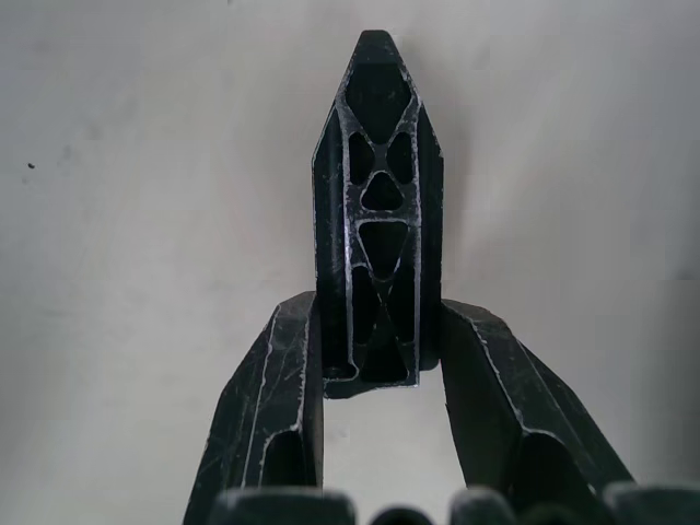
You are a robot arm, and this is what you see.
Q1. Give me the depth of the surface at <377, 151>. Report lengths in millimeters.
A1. 85 millimeters

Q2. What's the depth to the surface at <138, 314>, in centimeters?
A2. 12.8 centimeters

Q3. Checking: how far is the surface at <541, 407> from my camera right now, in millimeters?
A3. 62 millimeters

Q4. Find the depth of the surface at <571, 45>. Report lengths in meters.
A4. 0.101 meters

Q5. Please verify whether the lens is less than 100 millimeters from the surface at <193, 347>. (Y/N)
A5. N

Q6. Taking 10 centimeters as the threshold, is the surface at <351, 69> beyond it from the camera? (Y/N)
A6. N

